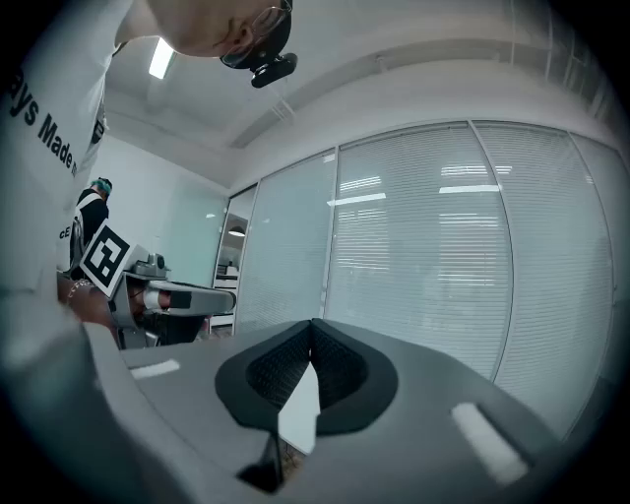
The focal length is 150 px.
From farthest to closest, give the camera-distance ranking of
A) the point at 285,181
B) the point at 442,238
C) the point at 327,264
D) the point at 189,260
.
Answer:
1. the point at 189,260
2. the point at 285,181
3. the point at 327,264
4. the point at 442,238

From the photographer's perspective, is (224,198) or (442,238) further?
(224,198)

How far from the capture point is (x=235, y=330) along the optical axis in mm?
1670

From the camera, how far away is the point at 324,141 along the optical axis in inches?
57.90

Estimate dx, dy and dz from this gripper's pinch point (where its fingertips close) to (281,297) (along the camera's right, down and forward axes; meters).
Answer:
(-0.304, 0.399, 1.224)

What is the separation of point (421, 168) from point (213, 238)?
3.075 meters

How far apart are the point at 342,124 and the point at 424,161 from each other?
106.0 cm

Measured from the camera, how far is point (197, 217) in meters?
2.153

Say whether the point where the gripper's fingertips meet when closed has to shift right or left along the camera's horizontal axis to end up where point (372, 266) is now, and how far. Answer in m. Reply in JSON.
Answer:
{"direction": "right", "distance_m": 0.383}

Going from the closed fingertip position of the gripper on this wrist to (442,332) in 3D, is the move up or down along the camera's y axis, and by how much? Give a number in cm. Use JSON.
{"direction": "down", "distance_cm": 40.5}

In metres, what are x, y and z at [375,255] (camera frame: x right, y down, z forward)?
(0.398, 0.041, 0.929)

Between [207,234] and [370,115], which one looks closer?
[370,115]

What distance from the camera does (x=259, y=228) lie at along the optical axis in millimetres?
1752

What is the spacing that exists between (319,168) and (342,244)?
0.857m

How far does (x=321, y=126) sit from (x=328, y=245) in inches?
61.88

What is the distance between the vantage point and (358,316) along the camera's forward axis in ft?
2.943

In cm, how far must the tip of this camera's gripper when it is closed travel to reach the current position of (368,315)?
91.3

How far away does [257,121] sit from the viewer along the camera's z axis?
2186mm

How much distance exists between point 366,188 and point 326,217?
39.8 cm

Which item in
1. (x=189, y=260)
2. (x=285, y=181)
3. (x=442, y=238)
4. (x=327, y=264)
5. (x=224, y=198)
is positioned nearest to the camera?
(x=442, y=238)

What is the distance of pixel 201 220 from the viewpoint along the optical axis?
222.0 cm

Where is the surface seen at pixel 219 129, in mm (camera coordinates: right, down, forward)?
(-1915, -2407, 2200)

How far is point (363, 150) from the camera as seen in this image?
3.808 ft

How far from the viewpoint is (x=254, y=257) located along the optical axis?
1.686m

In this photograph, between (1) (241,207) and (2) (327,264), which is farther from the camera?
(1) (241,207)

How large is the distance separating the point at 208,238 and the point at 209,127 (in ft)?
7.429

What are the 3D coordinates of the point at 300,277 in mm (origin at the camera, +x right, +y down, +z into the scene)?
(-118, 239, 1255)
